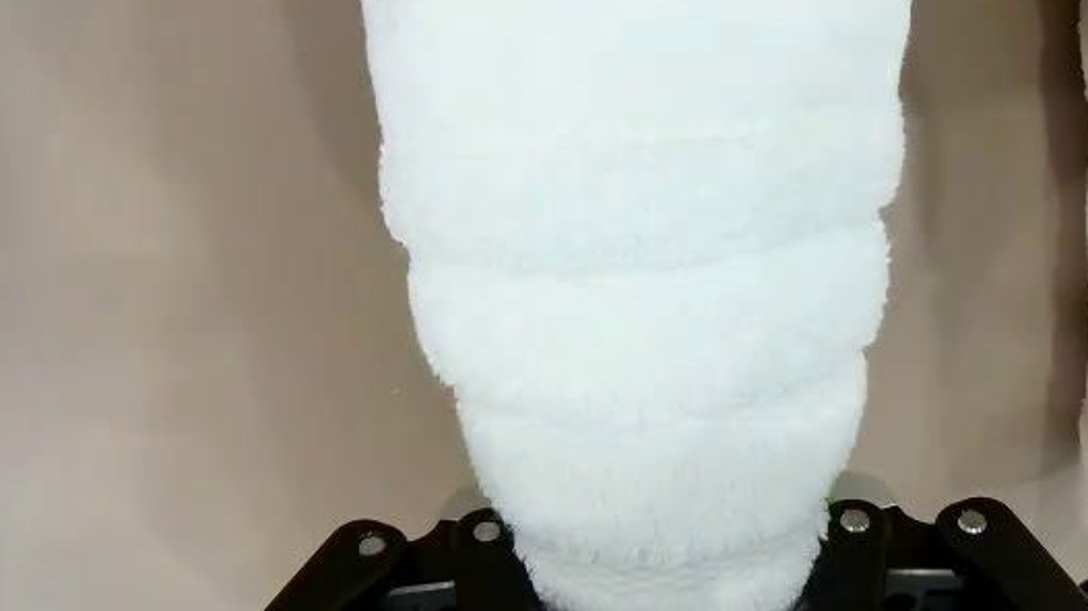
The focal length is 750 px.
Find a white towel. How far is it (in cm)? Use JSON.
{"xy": [645, 281], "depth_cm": 7.8}
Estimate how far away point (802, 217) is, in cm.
8.0
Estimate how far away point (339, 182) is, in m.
0.151
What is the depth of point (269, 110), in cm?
14.3
